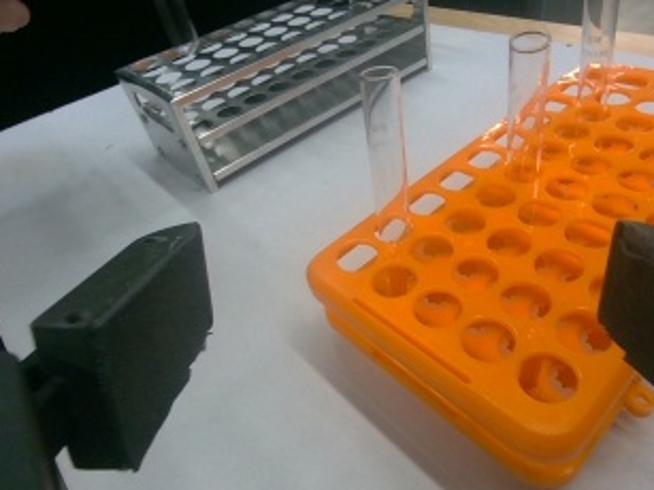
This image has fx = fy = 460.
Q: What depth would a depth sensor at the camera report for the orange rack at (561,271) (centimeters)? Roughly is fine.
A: 17 centimetres.
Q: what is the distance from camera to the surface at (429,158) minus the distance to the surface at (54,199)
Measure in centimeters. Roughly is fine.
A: -7 centimetres.
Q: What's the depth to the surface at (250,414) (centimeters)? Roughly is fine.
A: 21 centimetres.
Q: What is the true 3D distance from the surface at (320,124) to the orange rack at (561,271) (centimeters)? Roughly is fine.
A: 27 centimetres.
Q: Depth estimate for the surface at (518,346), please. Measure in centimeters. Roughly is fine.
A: 15 centimetres.
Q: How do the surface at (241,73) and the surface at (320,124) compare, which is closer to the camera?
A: The surface at (241,73).
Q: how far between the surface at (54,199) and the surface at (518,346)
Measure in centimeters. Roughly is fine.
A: 38 centimetres.
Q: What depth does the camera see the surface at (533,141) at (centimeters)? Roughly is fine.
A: 20 centimetres.
